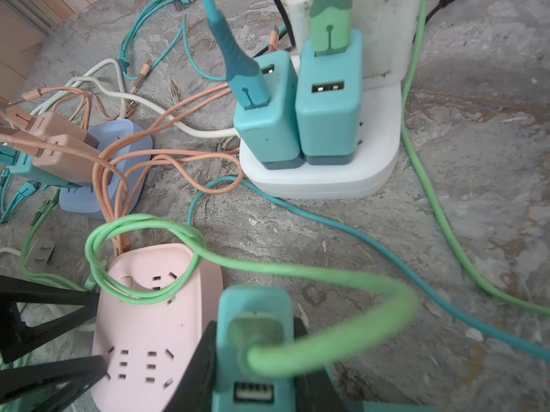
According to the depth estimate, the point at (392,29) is 11 cm from the camera.
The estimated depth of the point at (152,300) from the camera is 14 cm.
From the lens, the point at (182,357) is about 13 cm away.
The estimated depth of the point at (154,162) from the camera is 20 cm.
